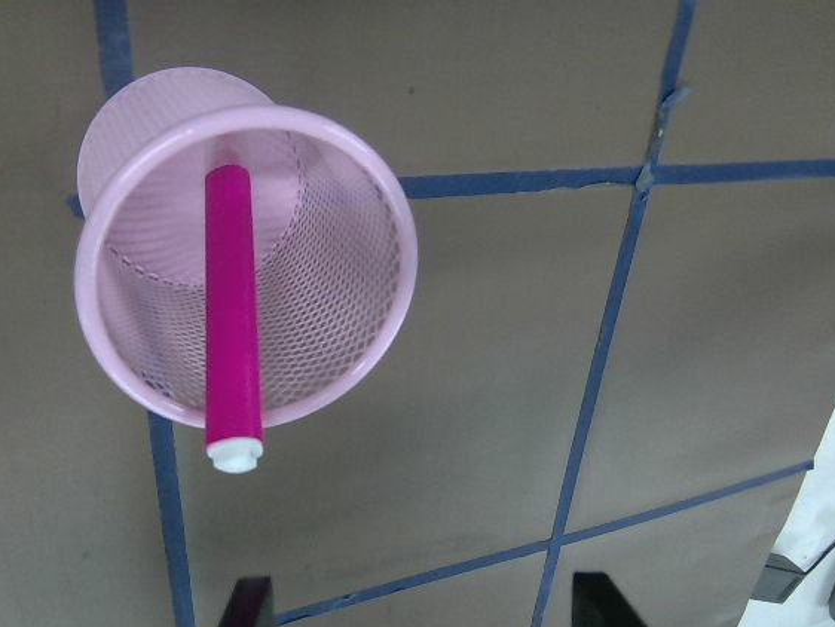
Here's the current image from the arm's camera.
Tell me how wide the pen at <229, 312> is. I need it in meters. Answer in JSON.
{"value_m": 0.014}
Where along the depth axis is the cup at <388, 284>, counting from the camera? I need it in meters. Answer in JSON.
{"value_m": 0.204}
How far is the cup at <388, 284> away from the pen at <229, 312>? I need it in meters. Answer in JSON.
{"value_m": 0.047}
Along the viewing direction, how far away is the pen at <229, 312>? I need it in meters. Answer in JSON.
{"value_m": 0.195}
